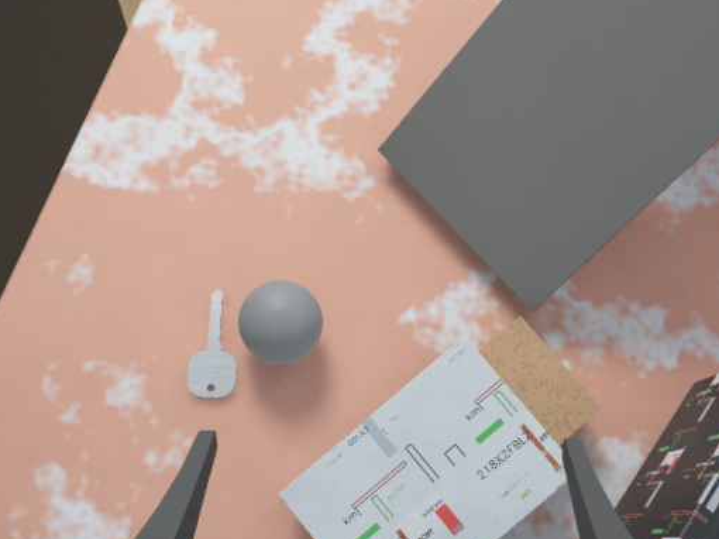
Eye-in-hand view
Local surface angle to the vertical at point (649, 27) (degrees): 47°
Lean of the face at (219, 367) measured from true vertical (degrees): 90°
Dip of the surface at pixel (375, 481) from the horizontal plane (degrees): 17°
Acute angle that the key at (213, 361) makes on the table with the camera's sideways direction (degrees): 88°
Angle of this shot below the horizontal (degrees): 71°
